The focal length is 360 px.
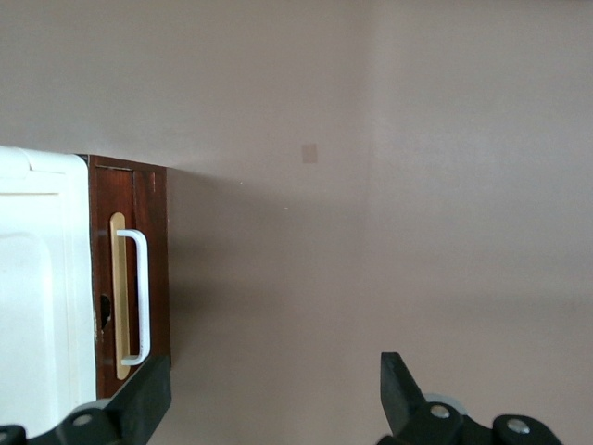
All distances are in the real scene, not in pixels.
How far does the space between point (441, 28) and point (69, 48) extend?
1.873ft

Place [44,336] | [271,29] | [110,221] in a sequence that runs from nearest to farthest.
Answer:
[44,336] → [110,221] → [271,29]

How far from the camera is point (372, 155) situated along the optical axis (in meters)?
0.567

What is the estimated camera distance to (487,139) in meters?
0.561

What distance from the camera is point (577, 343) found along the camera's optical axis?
602 mm

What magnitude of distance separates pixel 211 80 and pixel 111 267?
31.8 centimetres

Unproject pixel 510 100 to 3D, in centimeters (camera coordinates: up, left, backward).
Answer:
(19.7, -32.6, -55.3)

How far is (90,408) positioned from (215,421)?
0.597 metres

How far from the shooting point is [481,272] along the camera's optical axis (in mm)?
589

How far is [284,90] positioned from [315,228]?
22.1 cm

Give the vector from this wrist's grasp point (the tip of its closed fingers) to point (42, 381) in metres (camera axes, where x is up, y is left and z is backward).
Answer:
(-0.083, 0.215, -0.152)

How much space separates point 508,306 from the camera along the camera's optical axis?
595mm

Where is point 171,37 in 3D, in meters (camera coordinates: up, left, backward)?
(0.292, 0.196, -0.548)

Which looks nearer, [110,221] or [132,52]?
[110,221]

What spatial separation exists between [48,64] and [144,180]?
262 mm

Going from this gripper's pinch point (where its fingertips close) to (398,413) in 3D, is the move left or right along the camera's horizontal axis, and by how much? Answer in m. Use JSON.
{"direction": "right", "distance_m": 0.045}

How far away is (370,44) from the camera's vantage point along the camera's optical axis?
54.5 cm

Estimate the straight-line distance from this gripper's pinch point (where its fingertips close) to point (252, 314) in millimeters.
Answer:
455

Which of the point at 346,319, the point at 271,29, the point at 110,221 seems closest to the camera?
the point at 110,221

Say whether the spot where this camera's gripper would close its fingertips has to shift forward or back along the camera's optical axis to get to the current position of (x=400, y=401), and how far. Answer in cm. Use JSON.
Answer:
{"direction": "back", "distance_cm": 4.8}

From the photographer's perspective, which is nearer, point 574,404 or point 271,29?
point 271,29

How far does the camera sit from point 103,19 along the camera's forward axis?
54.7 cm

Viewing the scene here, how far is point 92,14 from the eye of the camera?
1.791 feet

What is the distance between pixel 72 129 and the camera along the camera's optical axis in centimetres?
56.8

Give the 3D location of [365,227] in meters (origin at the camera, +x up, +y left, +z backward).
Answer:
(0.000, -0.107, -0.582)

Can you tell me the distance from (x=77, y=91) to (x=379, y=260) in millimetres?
551
